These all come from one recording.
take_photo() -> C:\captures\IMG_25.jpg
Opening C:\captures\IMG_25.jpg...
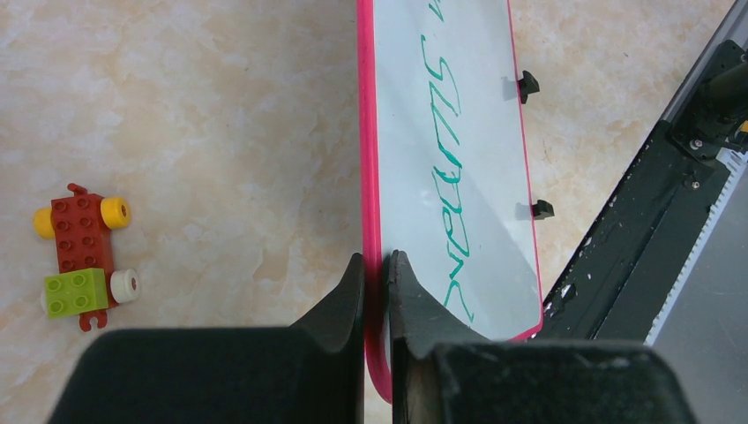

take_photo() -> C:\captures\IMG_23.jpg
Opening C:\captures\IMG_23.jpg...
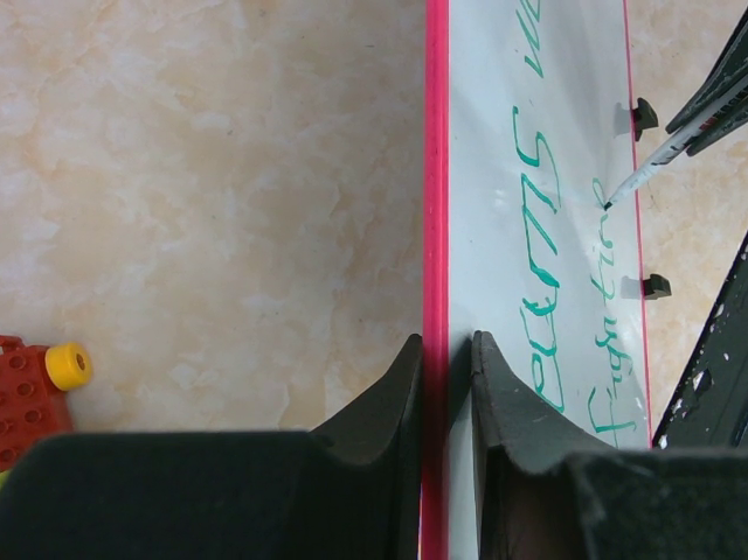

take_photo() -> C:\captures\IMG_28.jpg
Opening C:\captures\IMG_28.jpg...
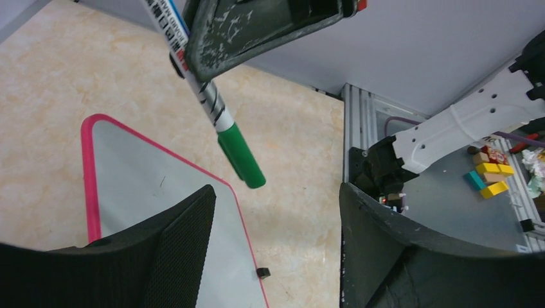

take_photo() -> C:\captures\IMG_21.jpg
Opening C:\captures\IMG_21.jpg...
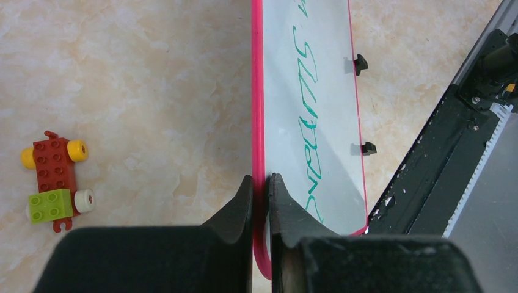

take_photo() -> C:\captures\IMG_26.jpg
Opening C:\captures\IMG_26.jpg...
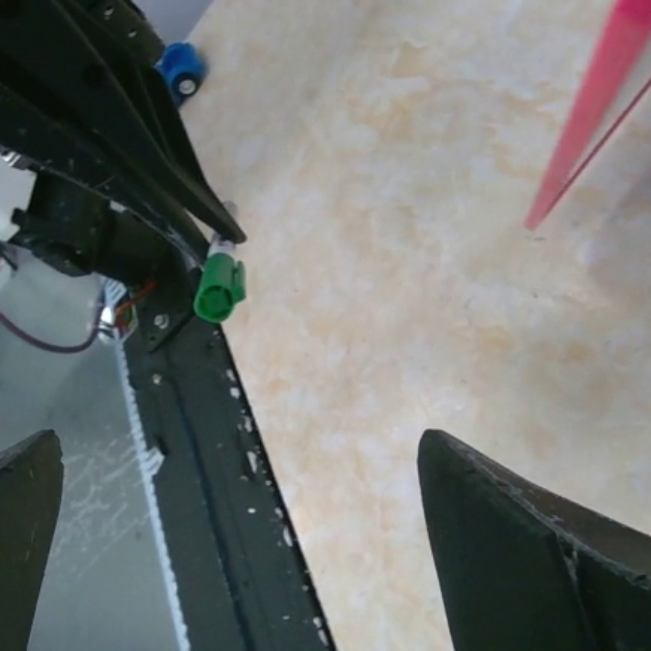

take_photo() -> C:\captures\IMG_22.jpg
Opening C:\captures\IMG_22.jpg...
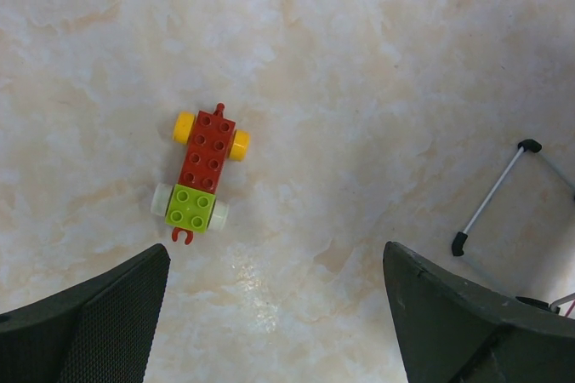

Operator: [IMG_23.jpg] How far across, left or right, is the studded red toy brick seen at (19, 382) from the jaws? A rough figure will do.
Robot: 0.24 m to the left.
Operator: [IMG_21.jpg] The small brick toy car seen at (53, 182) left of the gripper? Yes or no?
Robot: Yes.
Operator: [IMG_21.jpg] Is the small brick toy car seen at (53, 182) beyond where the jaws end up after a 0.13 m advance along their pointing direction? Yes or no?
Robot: No.
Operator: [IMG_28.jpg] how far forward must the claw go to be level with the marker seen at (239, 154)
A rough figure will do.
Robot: Around 0.01 m.
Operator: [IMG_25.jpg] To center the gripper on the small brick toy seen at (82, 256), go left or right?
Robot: Left.
